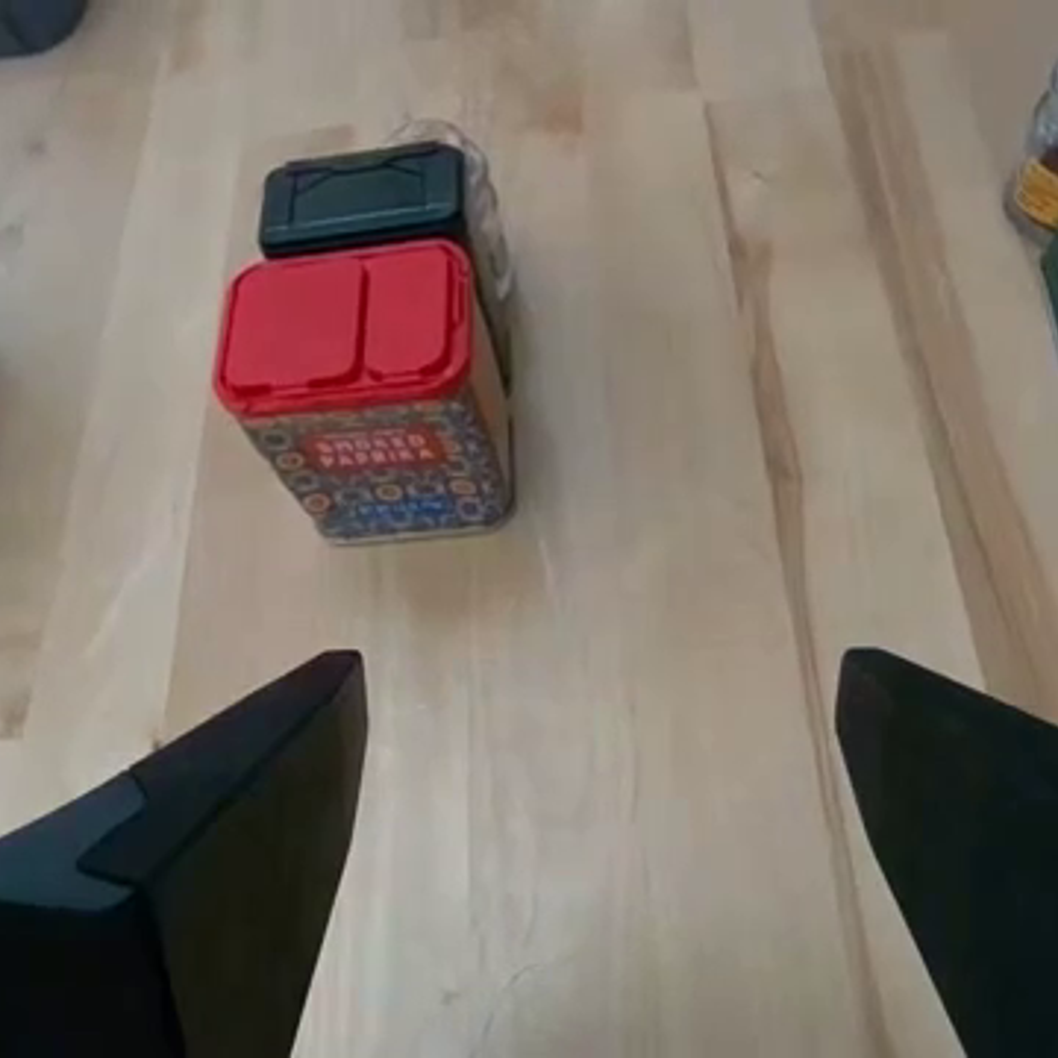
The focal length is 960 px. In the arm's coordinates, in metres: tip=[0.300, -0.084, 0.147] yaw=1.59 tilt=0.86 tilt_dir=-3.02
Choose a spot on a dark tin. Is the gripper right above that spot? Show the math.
Dark tin: at (368, 201)
Going straight down, the gripper lands at: (621, 903)
Gap right in the picture ≈ -0.057 m
Gap up in the picture ≈ 0.165 m
Picture right, in the arm's axes = (cos(yaw), sin(yaw)) = (cos(1.59), sin(1.59)) = (-0.019, 1.000)
Picture up, in the arm's axes = (-sin(yaw), cos(yaw)) = (-1.000, -0.019)
Move = gap right × picture right + gap up × picture up = -0.057 × (-0.019, 1.000) + 0.165 × (-1.000, -0.019) = (-0.164, -0.060) m
Target = tip + move = (0.300, -0.084) + (-0.164, -0.060) = (0.136, -0.144) m
Length of the move = √((-0.164)² + (-0.060)²) = 0.175 m
Lined up (within 0.02 m)? 0.175 ≥ 0.02, so no
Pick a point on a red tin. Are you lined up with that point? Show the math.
Red tin: at (360, 383)
Going straight down, the gripper lands at: (621, 903)
Gap right in the picture ≈ -0.056 m
Gap up in the picture ≈ 0.109 m
Picture right, in the arm's axes = (cos(yaw), sin(yaw)) = (cos(1.59), sin(1.59)) = (-0.019, 1.000)
Picture up, in the arm's axes = (-sin(yaw), cos(yaw)) = (-1.000, -0.019)
Move = gap right × picture right + gap up × picture up = -0.056 × (-0.019, 1.000) + 0.109 × (-1.000, -0.019) = (-0.108, -0.058) m
Target = tip + move = (0.300, -0.084) + (-0.108, -0.058) = (0.192, -0.142) m
Length of the move = √((-0.108)² + (-0.058)²) = 0.123 m
Lined up (within 0.02 m)? 0.123 ≥ 0.02, so no
